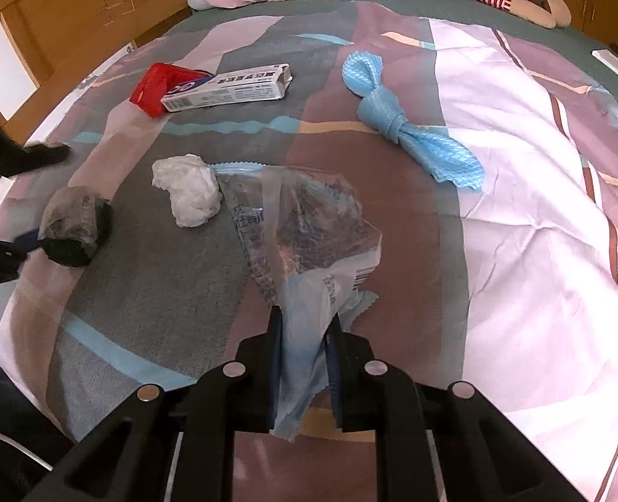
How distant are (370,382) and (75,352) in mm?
203

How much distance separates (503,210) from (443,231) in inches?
2.02

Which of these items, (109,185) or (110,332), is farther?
(109,185)

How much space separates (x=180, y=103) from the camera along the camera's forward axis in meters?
0.25

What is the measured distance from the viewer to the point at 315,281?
104mm

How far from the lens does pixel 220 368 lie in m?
0.07

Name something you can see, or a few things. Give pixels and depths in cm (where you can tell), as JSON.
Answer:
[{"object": "blue cloth", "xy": [396, 122], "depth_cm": 18.2}, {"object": "shiny red wrapper", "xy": [154, 89], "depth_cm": 25.2}, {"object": "clear plastic bag", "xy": [310, 229]}, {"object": "crumpled white tissue", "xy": [189, 191], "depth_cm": 17.1}, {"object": "bedspread", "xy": [519, 201], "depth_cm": 15.8}, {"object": "cardboard box", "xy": [226, 87], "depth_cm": 22.9}]

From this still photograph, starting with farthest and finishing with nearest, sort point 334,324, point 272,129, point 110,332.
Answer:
point 272,129 → point 110,332 → point 334,324

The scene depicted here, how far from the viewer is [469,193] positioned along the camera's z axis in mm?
167

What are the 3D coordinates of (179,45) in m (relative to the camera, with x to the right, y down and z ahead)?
(-0.253, -0.398, 0.408)

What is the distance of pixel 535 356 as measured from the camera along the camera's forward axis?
11.2cm

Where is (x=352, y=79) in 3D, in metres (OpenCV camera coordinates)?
(0.039, -0.153, 0.221)

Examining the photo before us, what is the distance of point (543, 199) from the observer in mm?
155

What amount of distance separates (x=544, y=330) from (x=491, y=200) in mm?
92

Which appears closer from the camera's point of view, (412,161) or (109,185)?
(412,161)

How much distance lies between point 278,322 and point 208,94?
24.1 centimetres

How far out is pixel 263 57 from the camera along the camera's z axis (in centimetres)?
29.7

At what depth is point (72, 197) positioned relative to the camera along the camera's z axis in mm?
166
